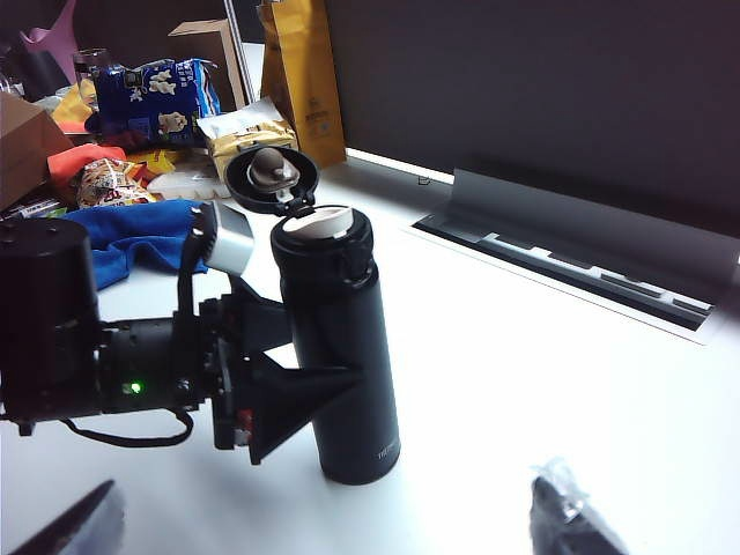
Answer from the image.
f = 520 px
Of point (x=199, y=370) and the blue cloth at (x=127, y=230), the more remote from the camera is the blue cloth at (x=127, y=230).
Of the yellow bag at (x=303, y=75) and point (x=630, y=444), the more remote from the camera is the yellow bag at (x=303, y=75).
Of point (x=343, y=498) and point (x=147, y=364), the more remote from the camera is point (x=343, y=498).
Of point (x=528, y=416) and point (x=133, y=154), the more remote from the camera is point (x=133, y=154).
Point (x=143, y=275) lies at roughly 70cm from the camera.
The distance of the yellow bag at (x=303, y=75) from the blue cloth at (x=127, y=230) is about 38cm.
Point (x=147, y=364) lies at a distance from point (x=143, y=275) of about 44cm.
As the crow flies, point (x=133, y=154) to point (x=528, y=416) is 80cm.
